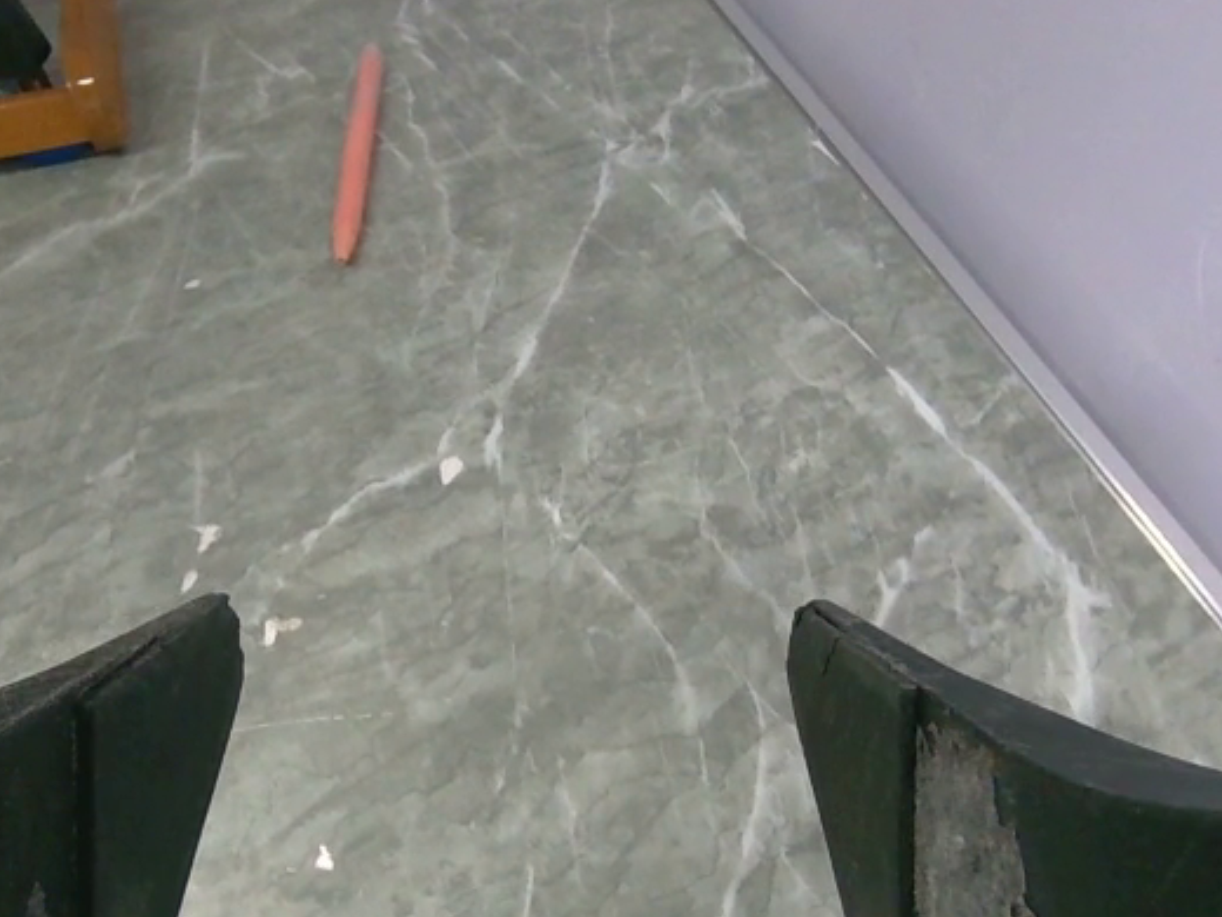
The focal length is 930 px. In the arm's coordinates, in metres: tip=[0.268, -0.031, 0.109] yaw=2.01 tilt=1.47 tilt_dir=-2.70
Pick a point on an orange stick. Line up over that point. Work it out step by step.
Orange stick: pixel (372, 67)
Going straight down, the gripper lands at: (545, 803)
Offset right in the image ≈ -0.080 m
Offset up in the image ≈ 0.323 m
Image right, in the arm's axes = (cos(yaw), sin(yaw)) = (cos(2.01), sin(2.01)) = (-0.425, 0.905)
Image up, in the arm's axes = (-sin(yaw), cos(yaw)) = (-0.905, -0.425)
Move = offset right · image right + offset up · image up = -0.080 · (-0.425, 0.905) + 0.323 · (-0.905, -0.425) = (-0.258, -0.210) m
Goal = tip + move = (0.268, -0.031) + (-0.258, -0.210) = (0.010, -0.241) m
Distance to move = √((-0.258)² + (-0.210)²) = 0.333 m
Lined up before moving (within 0.02 m)? 0.333 ≥ 0.02, so no
